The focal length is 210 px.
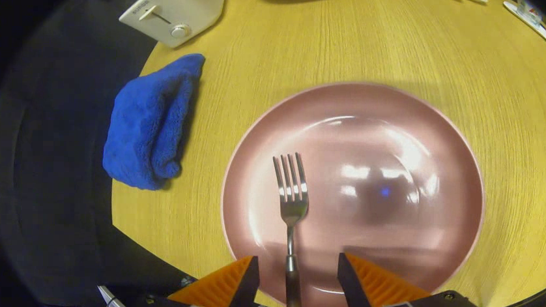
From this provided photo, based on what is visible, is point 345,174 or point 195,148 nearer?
point 345,174

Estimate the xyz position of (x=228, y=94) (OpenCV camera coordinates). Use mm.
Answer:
(-51, -77, 229)

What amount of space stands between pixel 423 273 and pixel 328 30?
0.929 feet

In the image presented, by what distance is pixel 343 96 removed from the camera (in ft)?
0.48

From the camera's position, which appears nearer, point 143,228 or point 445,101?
point 445,101

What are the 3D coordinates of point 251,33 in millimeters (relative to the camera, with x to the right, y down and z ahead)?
(-36, -190, 250)

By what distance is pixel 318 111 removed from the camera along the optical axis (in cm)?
16.1

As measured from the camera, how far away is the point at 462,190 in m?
0.10

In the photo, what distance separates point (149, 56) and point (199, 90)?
31.9 centimetres

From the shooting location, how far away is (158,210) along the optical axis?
244mm

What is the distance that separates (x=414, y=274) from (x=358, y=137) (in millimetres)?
127

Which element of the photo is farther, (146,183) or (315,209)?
(146,183)

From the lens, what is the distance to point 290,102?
0.521 ft

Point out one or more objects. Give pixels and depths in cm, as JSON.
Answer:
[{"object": "fork", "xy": [291, 212], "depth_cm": 15.8}, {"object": "table", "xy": [397, 56], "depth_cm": 15.8}, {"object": "plate", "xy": [430, 147], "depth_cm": 12.1}]

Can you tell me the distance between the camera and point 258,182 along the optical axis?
0.579 ft

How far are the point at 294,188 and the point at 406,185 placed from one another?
0.279 feet

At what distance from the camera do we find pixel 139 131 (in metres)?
0.20

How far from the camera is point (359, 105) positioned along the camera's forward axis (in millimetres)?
147
